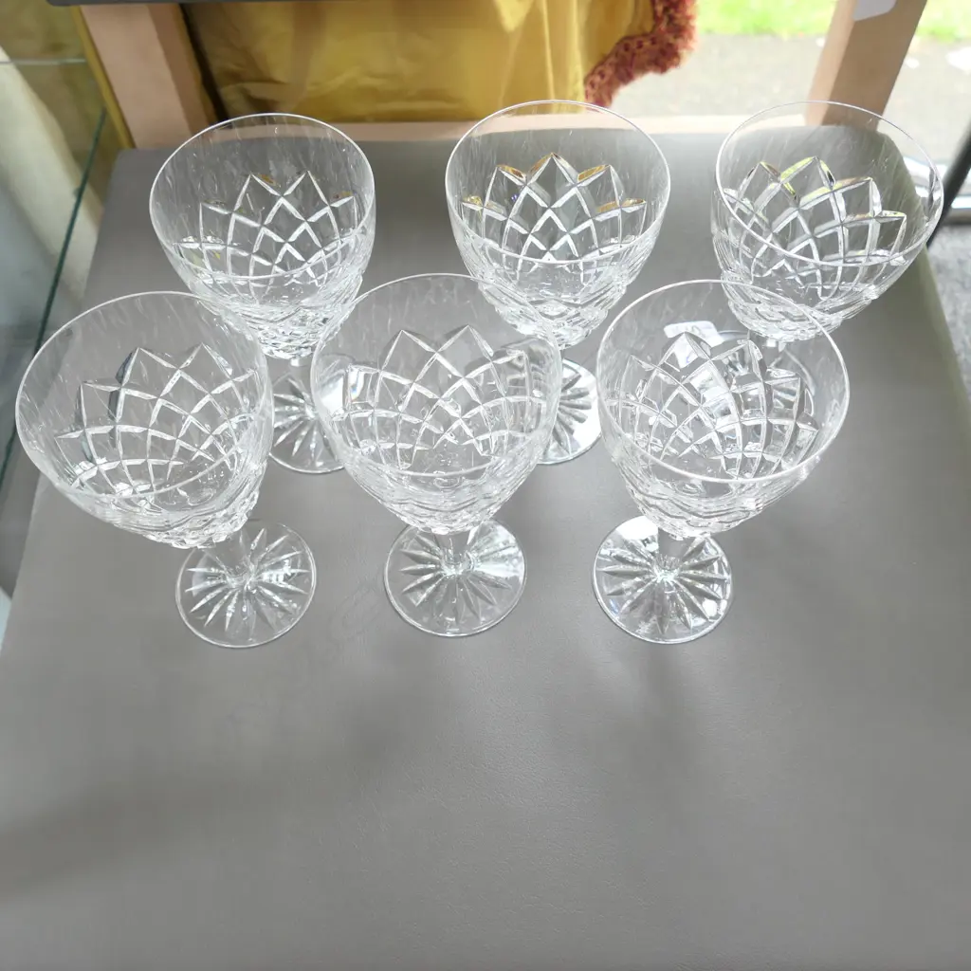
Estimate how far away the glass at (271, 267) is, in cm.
49.2
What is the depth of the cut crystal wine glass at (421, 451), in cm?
45.0
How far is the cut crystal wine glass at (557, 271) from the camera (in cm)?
49.3
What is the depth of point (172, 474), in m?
0.408
